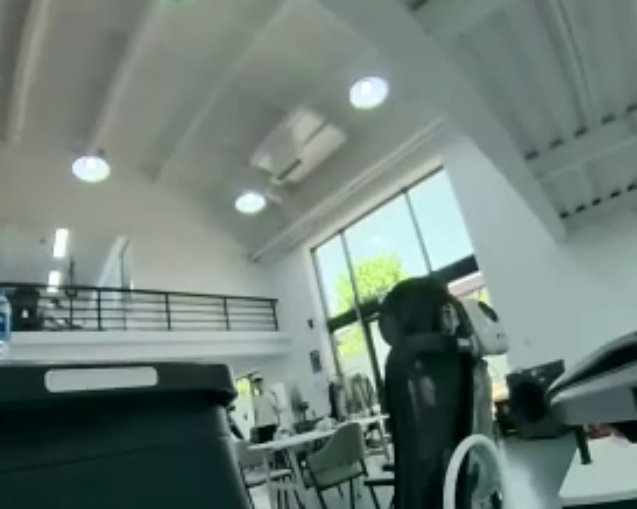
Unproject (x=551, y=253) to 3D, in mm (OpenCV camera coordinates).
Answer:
(2953, -136, 4063)

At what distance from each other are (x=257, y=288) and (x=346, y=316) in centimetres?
207.8

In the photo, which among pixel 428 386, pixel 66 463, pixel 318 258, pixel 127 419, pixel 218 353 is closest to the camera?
pixel 66 463

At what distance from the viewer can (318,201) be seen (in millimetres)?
6272

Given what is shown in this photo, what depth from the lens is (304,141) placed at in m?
5.730

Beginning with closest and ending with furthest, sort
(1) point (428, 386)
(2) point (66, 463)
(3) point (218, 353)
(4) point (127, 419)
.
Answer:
(2) point (66, 463) → (4) point (127, 419) → (1) point (428, 386) → (3) point (218, 353)

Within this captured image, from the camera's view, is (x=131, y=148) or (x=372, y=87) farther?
(x=131, y=148)

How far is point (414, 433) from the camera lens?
1.845 feet

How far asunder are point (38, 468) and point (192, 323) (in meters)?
6.083

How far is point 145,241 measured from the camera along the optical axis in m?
5.830

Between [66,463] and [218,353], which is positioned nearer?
[66,463]

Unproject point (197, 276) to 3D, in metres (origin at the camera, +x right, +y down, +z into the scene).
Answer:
(-2.228, 0.354, 6.361)

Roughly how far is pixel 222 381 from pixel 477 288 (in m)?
4.904

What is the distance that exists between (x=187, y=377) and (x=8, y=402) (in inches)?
8.35

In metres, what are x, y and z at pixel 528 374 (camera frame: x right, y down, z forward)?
(2.375, 1.253, 3.422)

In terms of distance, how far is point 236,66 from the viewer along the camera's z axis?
176.70 inches

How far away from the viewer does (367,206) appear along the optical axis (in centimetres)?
618.6

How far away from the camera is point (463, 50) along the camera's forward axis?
73.78 inches

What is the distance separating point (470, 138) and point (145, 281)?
5.293 m

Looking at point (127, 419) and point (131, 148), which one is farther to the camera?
point (131, 148)

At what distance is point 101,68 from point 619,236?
6796mm

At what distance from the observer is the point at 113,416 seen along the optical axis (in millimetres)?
364

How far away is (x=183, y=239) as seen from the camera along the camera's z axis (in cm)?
638.7
